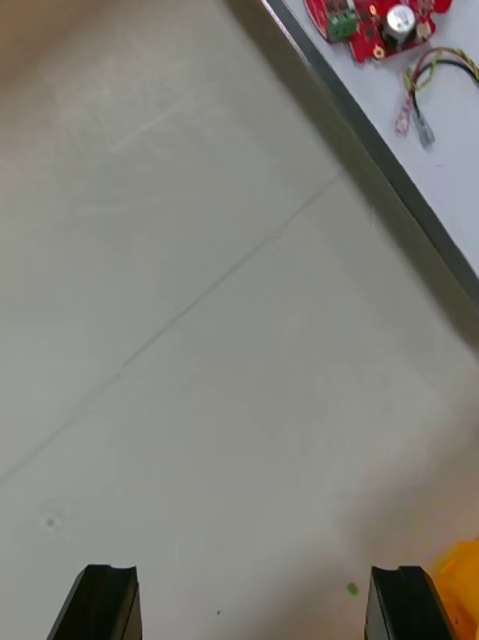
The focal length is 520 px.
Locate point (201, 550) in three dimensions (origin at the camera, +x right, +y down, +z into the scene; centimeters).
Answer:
(-2.2, 13.3, 29.5)

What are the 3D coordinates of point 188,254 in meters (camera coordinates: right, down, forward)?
(-0.029, -0.038, 0.299)

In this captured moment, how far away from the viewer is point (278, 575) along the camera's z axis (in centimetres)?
29.7

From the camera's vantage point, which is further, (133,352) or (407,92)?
(407,92)

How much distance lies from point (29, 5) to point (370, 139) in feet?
0.681

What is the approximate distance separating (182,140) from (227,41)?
0.066 metres

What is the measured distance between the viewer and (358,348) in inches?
12.12

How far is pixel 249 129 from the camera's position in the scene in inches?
12.03

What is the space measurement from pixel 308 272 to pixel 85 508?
0.186 metres

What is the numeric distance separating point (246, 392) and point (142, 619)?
142mm

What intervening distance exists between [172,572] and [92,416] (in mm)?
101

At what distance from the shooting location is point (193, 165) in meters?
0.301

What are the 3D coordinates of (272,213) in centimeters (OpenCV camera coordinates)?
(1.9, -6.3, 30.6)

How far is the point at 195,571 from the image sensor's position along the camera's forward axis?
0.294 metres

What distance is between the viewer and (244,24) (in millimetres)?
307

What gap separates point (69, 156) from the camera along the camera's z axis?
294 mm

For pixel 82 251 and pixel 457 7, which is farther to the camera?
pixel 457 7

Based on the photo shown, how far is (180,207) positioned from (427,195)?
151mm

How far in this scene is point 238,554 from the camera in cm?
29.7

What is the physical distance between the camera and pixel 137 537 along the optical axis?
29.1 centimetres
